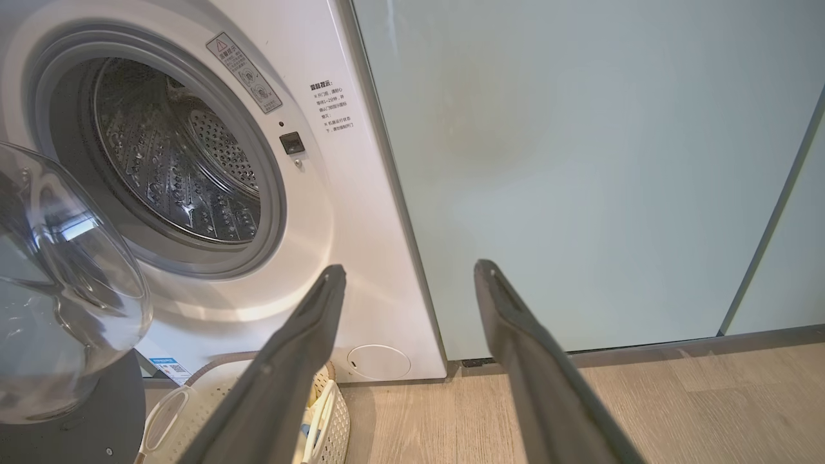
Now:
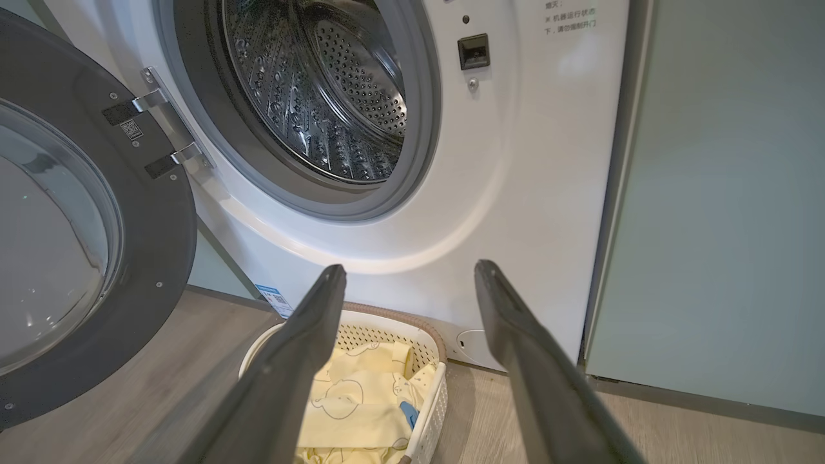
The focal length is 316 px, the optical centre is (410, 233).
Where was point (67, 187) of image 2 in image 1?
out of view
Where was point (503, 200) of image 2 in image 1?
[340, 237]
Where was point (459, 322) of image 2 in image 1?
[343, 344]
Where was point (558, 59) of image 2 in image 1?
[340, 146]
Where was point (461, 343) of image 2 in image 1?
[353, 363]
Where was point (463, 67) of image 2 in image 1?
[288, 152]
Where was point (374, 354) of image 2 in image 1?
hidden
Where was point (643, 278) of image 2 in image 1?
[447, 275]
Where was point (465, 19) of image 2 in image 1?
[281, 124]
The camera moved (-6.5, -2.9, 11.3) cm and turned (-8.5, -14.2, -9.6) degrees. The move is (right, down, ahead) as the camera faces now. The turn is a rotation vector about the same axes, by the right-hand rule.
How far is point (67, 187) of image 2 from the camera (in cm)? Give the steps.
Match in image 1: out of view, so can't triangulate
Depth by eye ≈ 34.9 cm
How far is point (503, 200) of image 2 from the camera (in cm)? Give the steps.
Match in image 1: (340, 237)
Lens distortion: small
Without the rotation = (340, 237) rotated by (8.5, 14.2, 9.6) degrees = (423, 185)
Shift in x = 423 - 503 = -80 px
Pixels from centre = 423 - 410 = 13 px
Depth = (focal length × move right - pixels from centre × move ahead) / shift = (316 × (-6.5) - 13 × 11.3) / (-80) = (-2054 - 146.9) / (-80) = -2200.9 / (-80) = 27.5 cm
